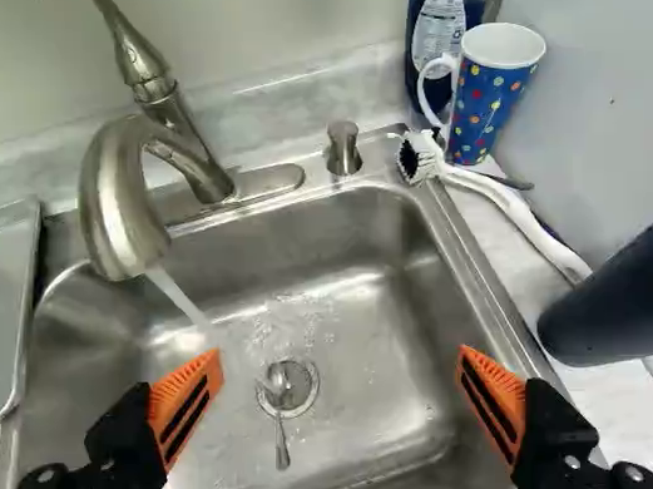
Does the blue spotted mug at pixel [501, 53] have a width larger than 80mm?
yes
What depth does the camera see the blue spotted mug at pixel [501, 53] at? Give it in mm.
322mm
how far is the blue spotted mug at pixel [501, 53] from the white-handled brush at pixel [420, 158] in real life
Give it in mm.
133mm
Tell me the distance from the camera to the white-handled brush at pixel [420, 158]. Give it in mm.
385mm
